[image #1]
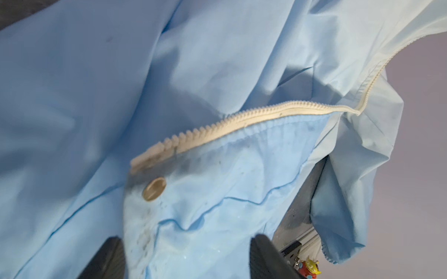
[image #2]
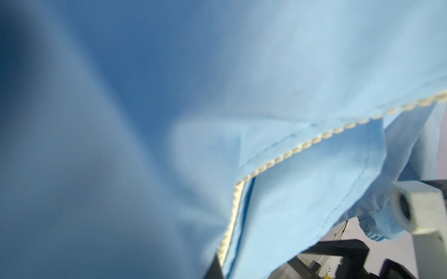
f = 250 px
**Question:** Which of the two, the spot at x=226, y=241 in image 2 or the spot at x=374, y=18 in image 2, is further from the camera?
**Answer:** The spot at x=226, y=241 in image 2

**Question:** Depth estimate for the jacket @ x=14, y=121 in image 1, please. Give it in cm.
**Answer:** About 9.4 cm

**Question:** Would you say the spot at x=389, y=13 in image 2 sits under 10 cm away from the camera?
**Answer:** Yep

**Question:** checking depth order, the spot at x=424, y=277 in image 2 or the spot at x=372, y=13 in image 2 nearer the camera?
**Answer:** The spot at x=372, y=13 in image 2

